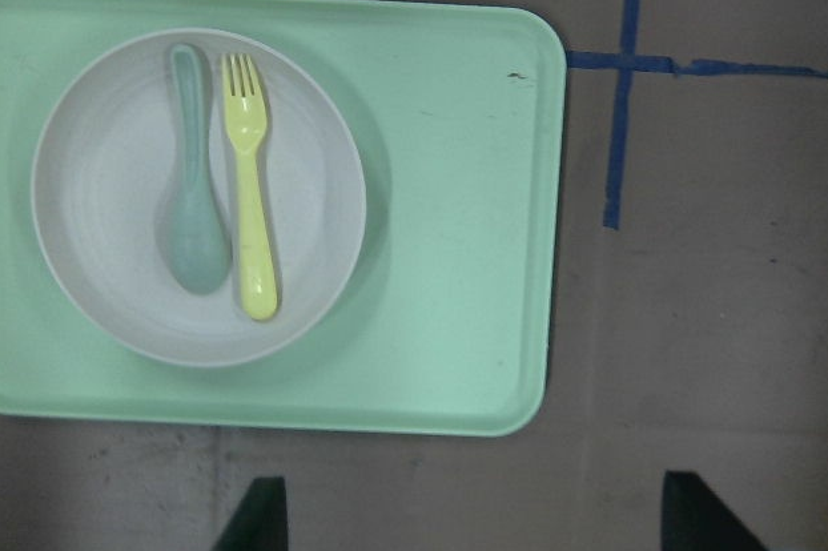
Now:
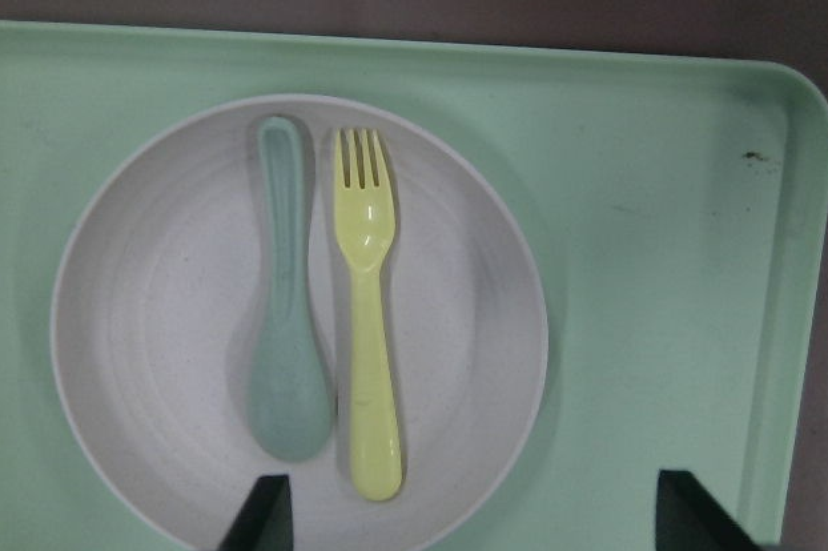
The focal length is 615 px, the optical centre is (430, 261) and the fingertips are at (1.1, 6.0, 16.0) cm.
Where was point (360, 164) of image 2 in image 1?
[240, 79]
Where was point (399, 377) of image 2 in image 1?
[274, 232]
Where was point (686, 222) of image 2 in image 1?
[472, 123]
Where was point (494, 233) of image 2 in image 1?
[331, 125]
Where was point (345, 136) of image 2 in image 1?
[230, 59]
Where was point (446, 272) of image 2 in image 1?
[304, 156]
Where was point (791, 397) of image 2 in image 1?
[548, 241]
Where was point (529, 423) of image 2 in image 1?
[355, 255]
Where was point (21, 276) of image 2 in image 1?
[12, 160]
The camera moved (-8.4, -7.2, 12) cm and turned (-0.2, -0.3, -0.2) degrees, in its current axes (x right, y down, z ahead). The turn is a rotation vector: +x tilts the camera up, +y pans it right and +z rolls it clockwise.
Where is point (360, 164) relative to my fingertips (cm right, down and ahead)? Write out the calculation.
Same point in image 1: (240, 79)
Lens distortion: small
With the camera's turn undone = (240, 79) rotated by (0.2, 0.3, 0.2) degrees = (244, 76)
Shift in x = 244 − 360 = -116 px
Pixels from centre = 244 − 430 = -186 px
Depth = (focal length × move right − pixels from centre × move ahead) ÷ shift = (615 × (-8.4) − (-186) × 12) ÷ (-116) = (-5166 − (-2232)) ÷ (-116) = -2934 ÷ (-116) = 25.3 cm
Right of the camera = (x − centre x) × depth ÷ focal length = (360 − 430) × 25.3 ÷ 615 = -2.9 cm
Down from the camera = (y − centre y) × depth ÷ focal length = (164 − 261) × 25.3 ÷ 615 = -4.0 cm
From the fingertips = (right, down, depth) − fingertips = (-2.9, -4.0, 25.3) − (1.1, 6.0, 16.0) = (-4.0, -10.0, 9.3) cm
If I closed now, would that point be between the fingertips? no
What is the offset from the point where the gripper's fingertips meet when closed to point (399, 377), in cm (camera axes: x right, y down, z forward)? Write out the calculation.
Same point in image 1: (274, 232)
Lens distortion: small
With the camera's turn undone = (274, 232) rotated by (0.2, 0.3, 0.2) degrees = (278, 229)
Shift in y = 229 − 377 = -148 px
Pixels from centre = 229 − 261 = -32 px
Depth = (focal length × move down − pixels from centre × move ahead) ÷ shift = (615 × (-7.2) − (-32) × 12) ÷ (-148) = (-4428 − (-384)) ÷ (-148) = -4044 ÷ (-148) = 27.3 cm
Right of the camera = (x − centre x) × depth ÷ focal length = (399 − 430) × 27.3 ÷ 615 = -1.4 cm
Down from the camera = (y − centre y) × depth ÷ focal length = (377 − 261) × 27.3 ÷ 615 = 5.1 cm
From the fingertips = (right, down, depth) − fingertips = (-1.4, 5.1, 27.3) − (1.1, 6.0, 16.0) = (-2.5, -0.9, 11.3) cm
If I closed now, would that point be between the fingertips? no
